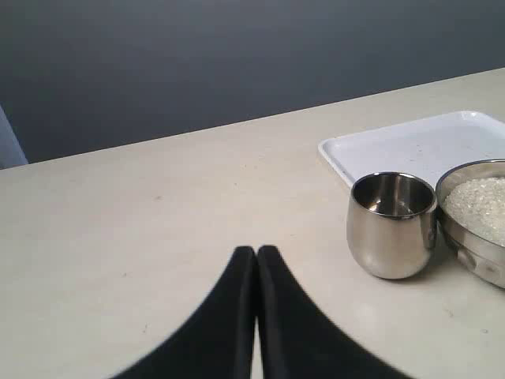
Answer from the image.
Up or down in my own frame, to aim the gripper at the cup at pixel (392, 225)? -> down
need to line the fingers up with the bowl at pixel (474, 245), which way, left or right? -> right
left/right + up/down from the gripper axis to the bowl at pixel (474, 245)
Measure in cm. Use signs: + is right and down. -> (+18.1, +9.7)
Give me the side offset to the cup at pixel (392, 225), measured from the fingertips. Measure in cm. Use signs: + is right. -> +11.6
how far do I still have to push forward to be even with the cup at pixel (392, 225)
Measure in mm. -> 187
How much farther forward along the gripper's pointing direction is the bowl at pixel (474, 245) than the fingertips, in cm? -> 17.9
